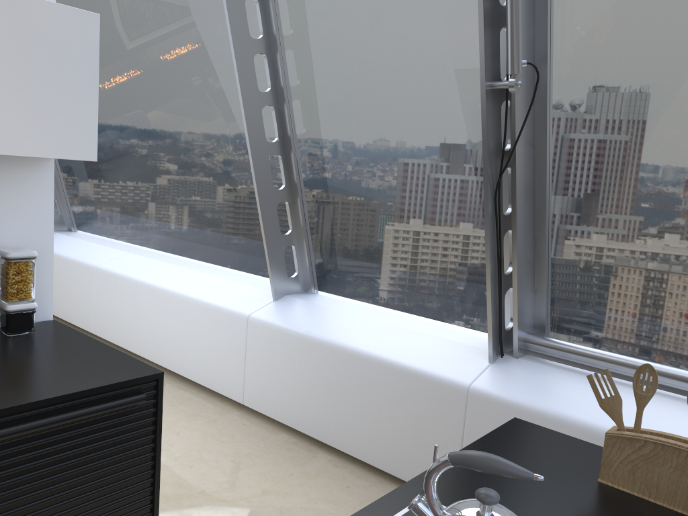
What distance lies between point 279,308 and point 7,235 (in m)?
1.74

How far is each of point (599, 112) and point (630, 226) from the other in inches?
19.5

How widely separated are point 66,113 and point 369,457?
2.16 metres

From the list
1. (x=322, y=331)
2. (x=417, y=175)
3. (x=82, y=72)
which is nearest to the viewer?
(x=82, y=72)

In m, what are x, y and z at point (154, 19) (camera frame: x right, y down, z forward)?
(-1.32, -1.67, 4.17)

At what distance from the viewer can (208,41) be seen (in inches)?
153

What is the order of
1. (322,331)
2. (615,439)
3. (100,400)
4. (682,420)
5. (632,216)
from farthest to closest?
(322,331) > (632,216) > (682,420) > (100,400) > (615,439)

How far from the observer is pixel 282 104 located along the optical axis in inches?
141

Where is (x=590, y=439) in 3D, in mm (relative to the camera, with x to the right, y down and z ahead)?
(976, 718, 2361)

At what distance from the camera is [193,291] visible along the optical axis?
4.15 metres

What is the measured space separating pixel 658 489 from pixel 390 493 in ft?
2.03

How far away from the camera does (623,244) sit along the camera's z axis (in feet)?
8.42

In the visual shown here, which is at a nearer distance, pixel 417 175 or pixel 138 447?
pixel 138 447

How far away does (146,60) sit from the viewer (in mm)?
4397

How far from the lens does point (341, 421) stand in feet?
10.6

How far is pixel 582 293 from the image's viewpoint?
2.76 metres

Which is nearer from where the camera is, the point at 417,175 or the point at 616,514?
the point at 616,514

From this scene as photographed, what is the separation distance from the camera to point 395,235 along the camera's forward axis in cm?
339

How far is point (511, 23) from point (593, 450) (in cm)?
156

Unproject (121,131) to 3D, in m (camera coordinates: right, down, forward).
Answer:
(-1.86, -1.06, 4.97)

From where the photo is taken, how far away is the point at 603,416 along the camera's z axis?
240cm

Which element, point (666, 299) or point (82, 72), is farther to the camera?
point (666, 299)

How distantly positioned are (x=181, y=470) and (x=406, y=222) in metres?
1.75
